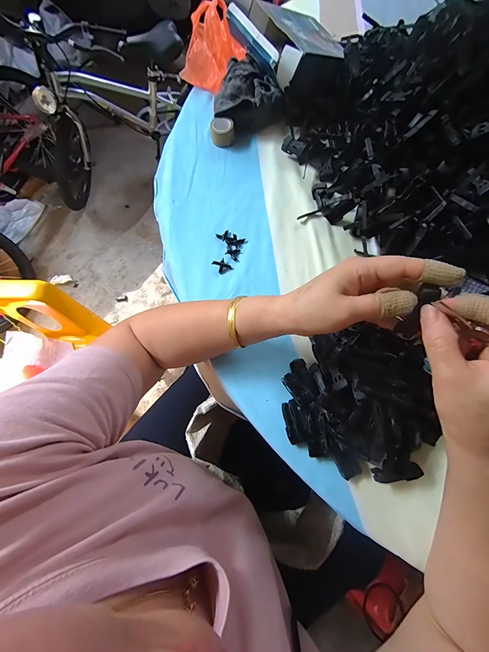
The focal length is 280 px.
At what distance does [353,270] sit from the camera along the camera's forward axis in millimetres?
225

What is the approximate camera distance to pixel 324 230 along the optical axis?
405 mm

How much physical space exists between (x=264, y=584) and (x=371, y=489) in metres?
0.14

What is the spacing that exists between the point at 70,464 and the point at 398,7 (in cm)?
96.8

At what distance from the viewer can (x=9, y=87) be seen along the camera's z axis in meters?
1.86

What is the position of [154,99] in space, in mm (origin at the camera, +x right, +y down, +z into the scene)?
(-404, -1017, 1267)

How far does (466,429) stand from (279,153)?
44.0 cm

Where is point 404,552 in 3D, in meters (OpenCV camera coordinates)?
(0.163, 0.231, 0.288)

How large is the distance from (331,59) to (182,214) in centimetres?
32.9

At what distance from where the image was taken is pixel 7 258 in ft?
4.29

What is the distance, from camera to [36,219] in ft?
5.02

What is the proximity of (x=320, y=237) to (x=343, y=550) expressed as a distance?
21.23 inches

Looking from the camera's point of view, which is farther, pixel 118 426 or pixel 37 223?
pixel 37 223

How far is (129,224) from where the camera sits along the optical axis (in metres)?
1.52

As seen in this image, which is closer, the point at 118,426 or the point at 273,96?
the point at 118,426

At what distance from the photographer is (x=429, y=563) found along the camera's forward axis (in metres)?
0.26

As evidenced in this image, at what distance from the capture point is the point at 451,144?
15.01 inches

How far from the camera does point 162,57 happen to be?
110.9 cm

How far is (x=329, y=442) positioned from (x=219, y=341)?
0.529 ft

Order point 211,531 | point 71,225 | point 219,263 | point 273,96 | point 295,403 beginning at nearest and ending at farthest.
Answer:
point 211,531
point 295,403
point 219,263
point 273,96
point 71,225

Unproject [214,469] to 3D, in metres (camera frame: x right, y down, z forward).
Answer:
(-0.051, 0.245, 0.484)

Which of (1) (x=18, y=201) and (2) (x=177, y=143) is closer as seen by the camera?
(2) (x=177, y=143)

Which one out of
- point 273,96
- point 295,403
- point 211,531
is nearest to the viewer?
point 211,531
